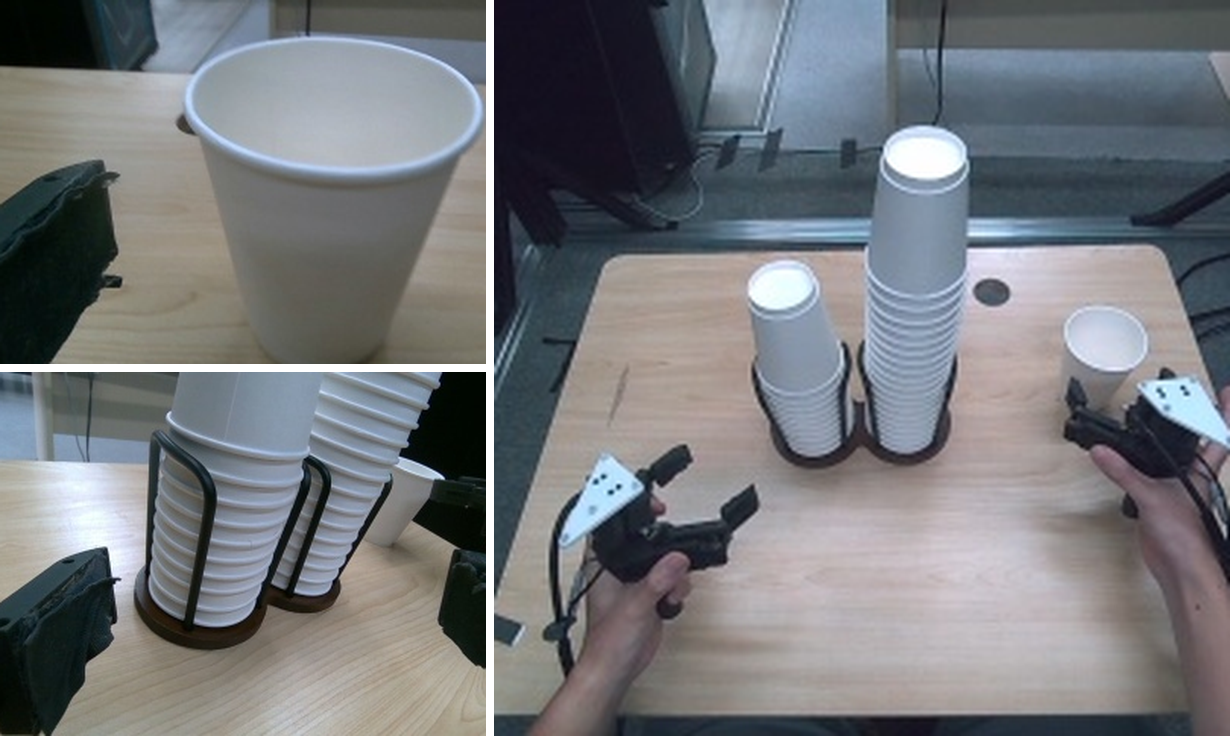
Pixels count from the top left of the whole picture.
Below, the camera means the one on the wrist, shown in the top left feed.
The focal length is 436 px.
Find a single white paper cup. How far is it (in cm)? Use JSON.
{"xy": [330, 200], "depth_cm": 10.4}
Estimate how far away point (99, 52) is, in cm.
150.9
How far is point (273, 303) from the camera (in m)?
0.149
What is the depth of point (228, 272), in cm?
21.2
